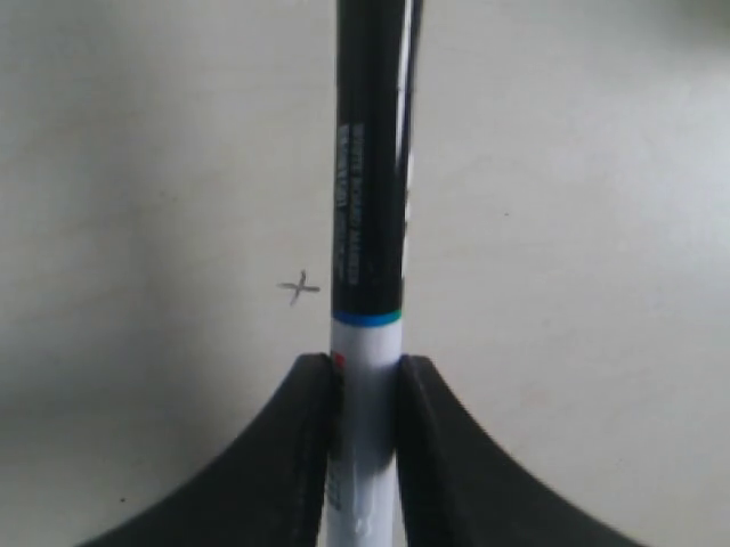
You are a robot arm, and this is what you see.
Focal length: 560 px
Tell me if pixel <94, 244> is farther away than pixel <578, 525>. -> yes
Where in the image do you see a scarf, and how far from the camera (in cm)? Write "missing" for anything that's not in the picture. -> missing
